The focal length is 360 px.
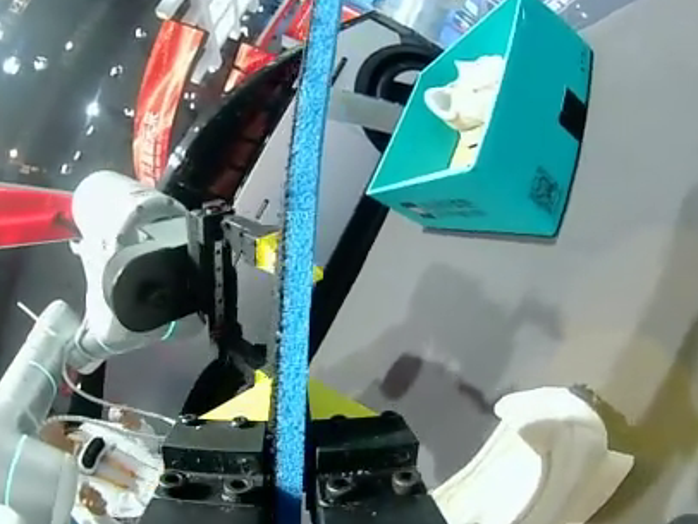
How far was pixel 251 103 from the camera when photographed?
7.980 feet

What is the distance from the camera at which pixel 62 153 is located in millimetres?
4318

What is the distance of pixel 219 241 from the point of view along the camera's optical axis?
0.260 meters

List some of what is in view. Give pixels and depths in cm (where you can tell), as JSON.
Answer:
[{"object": "teal box", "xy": [489, 119]}, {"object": "insole", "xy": [306, 198], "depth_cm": 7.3}]

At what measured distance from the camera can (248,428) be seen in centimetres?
8.0

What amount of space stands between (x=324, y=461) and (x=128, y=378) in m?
3.012

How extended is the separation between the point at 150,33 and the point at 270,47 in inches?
83.74

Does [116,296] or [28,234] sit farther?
[28,234]

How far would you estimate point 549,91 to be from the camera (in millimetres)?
353

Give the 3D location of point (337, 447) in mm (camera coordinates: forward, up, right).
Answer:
(77, -43, -1)

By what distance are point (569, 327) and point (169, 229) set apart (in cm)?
38.5

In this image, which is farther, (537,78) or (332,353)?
(332,353)

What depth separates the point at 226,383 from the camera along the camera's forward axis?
262.2cm

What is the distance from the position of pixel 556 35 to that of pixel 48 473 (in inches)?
34.31

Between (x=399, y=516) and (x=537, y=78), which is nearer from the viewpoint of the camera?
(x=399, y=516)

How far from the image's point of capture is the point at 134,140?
489.8 centimetres

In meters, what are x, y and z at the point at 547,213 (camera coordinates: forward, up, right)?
(0.365, 0.051, 0.225)

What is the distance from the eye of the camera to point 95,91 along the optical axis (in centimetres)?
429.3
